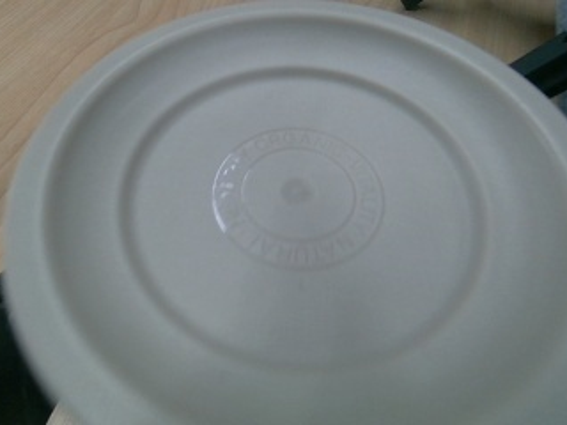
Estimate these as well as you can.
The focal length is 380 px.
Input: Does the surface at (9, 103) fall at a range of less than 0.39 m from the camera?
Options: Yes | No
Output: Yes
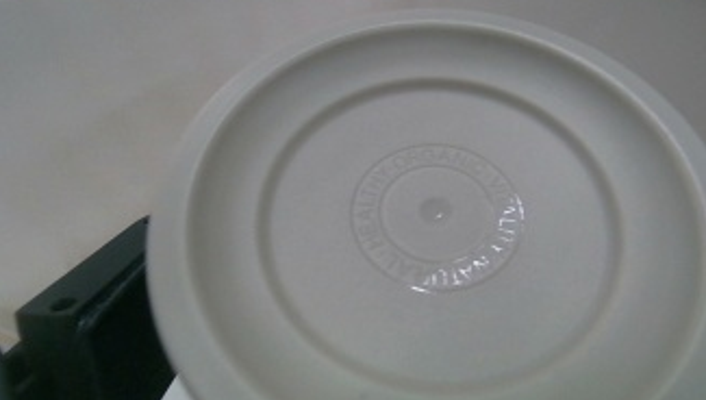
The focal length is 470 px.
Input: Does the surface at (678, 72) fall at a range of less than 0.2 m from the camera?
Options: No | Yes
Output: Yes
